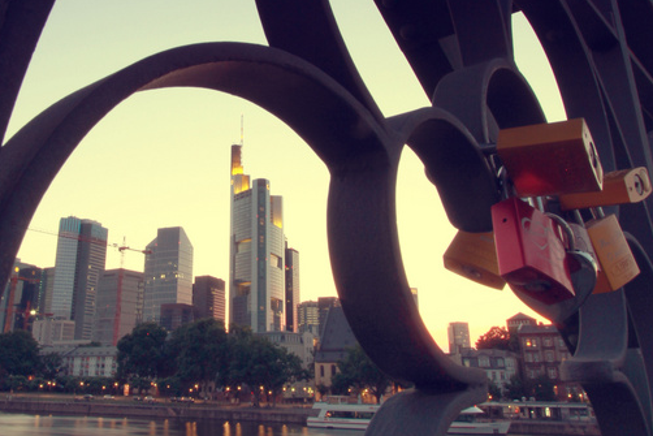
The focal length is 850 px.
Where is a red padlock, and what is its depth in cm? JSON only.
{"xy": [532, 251], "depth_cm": 36.7}
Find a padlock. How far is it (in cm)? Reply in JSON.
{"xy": [550, 158], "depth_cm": 36.8}
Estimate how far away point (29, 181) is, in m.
0.346
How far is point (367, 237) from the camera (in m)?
0.360
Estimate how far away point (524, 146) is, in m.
0.368
